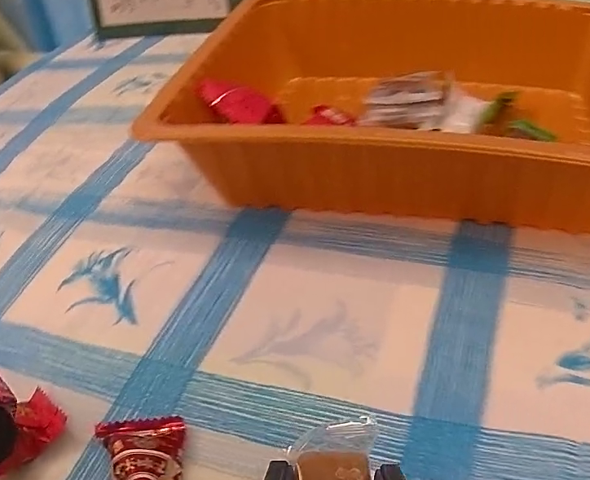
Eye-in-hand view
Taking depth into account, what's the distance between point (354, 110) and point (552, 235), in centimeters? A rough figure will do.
17 cm
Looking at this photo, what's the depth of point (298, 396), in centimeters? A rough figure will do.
23 cm
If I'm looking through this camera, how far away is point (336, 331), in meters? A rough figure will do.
0.25 m
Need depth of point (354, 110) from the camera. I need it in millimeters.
402 mm
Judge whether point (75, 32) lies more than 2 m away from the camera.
no
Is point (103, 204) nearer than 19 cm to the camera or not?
no
